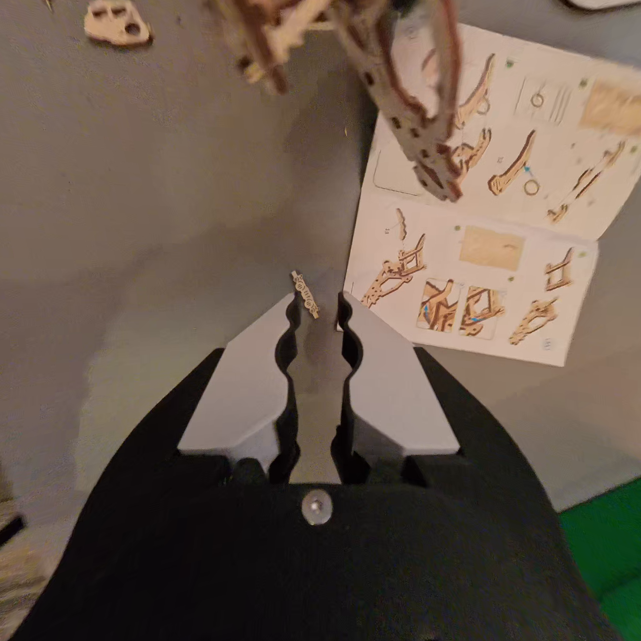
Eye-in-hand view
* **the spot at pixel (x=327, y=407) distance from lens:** 179 mm
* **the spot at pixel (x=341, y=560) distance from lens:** 43 mm
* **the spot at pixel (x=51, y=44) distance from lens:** 144 mm
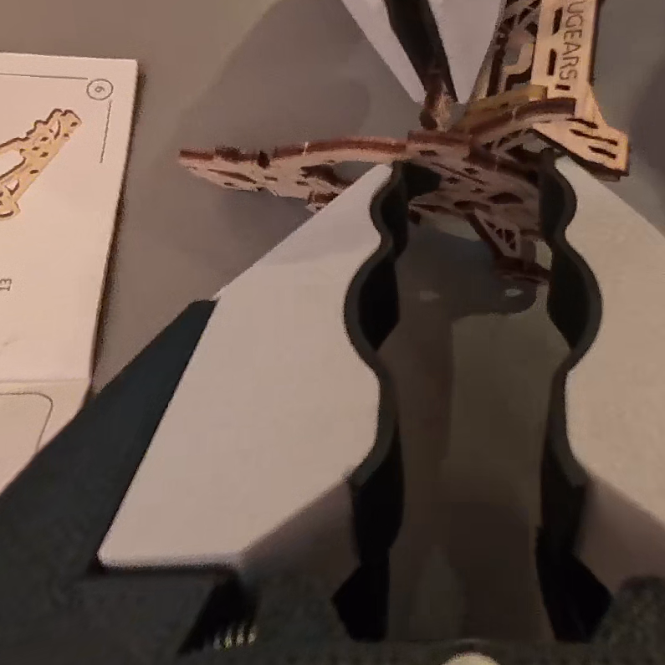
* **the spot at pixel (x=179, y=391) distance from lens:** 87 mm
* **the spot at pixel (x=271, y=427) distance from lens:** 80 mm
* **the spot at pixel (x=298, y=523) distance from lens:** 71 mm
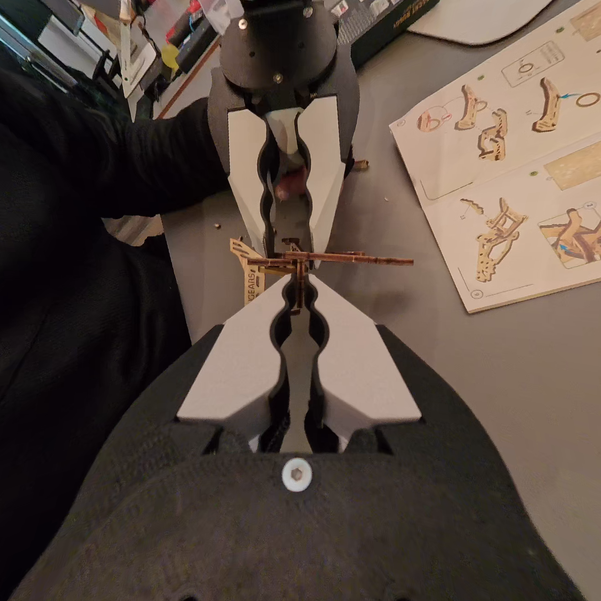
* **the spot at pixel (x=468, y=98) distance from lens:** 184 mm
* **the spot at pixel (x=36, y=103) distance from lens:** 258 mm
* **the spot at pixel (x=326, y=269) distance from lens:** 225 mm
